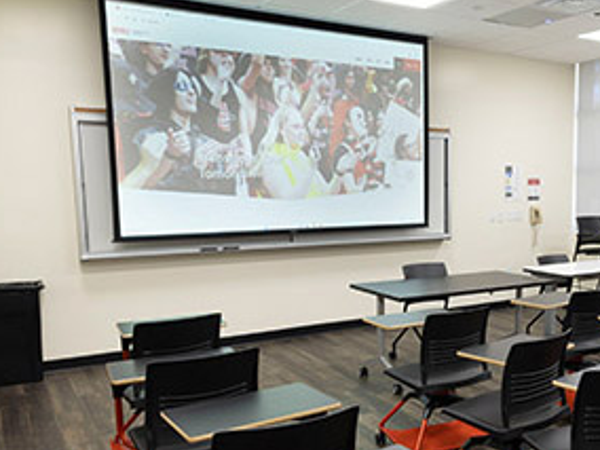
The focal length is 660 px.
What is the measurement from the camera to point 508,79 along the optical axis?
26.7 ft

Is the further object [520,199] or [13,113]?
[520,199]

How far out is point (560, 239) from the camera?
8.63 metres

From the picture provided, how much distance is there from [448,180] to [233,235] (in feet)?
8.94

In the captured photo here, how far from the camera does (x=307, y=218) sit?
6957 mm

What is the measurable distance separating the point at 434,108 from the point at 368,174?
1.26m

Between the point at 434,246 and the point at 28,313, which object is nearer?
the point at 28,313

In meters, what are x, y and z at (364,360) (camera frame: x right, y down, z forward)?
(0.61, 1.24, 5.99)

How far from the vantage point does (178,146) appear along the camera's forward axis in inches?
251

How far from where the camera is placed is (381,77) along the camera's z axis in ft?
23.5

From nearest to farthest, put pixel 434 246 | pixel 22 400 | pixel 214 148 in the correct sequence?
pixel 22 400 → pixel 214 148 → pixel 434 246

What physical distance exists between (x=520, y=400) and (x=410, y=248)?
456 centimetres

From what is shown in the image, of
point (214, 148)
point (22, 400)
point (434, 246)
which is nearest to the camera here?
point (22, 400)

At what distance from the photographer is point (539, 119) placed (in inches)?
329

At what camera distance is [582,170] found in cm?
850

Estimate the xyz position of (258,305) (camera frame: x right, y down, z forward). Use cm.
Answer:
(-37, 83, 692)

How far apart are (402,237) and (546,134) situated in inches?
105

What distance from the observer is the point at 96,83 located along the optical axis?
631 cm

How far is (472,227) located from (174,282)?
11.9 feet

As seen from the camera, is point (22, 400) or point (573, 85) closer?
point (22, 400)

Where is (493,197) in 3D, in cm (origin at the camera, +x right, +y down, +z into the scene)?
(246, -36, 810)

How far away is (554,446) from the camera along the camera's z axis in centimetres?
270

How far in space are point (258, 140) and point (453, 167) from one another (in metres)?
2.49
